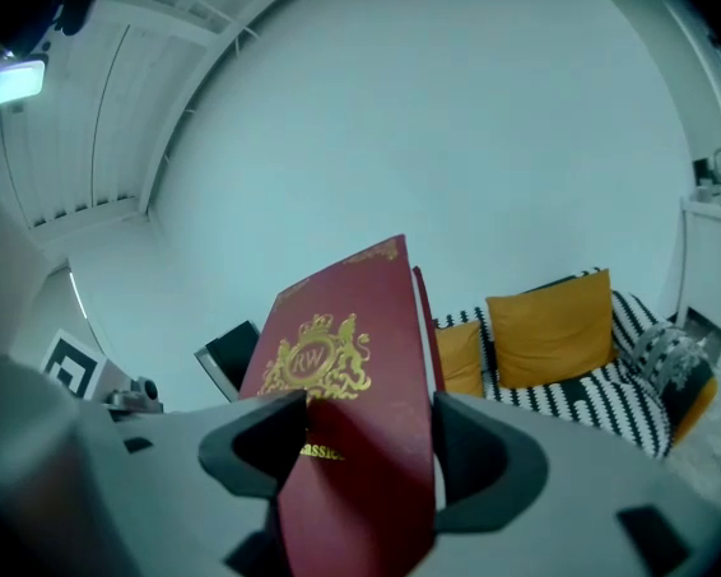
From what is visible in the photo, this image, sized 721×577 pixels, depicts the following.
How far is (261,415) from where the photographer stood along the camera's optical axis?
7.2 cm

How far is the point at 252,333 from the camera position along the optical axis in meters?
1.372

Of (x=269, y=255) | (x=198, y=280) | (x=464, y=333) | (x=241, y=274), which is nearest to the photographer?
(x=464, y=333)

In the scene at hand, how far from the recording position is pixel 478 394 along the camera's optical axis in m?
0.584

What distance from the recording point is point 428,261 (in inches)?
31.12

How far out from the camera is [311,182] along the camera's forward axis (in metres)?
0.834

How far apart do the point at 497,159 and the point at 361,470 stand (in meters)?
0.907

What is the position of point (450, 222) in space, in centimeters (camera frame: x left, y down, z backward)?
(-35.6, -26.7, -70.2)

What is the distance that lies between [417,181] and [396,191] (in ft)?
0.298

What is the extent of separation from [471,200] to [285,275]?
100.4 centimetres

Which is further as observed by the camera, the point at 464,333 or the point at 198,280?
the point at 198,280

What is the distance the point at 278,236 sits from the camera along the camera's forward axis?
1.003m

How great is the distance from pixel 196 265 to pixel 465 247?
6.578ft

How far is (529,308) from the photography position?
0.542m

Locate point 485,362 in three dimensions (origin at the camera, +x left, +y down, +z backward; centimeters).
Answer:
(-56.1, 32.9, -72.9)

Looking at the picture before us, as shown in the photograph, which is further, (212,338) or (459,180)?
(212,338)

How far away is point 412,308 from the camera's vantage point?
0.113m

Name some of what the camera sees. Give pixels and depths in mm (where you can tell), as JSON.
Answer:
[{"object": "book", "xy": [348, 464], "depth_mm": 82}, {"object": "sofa", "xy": [596, 387]}]
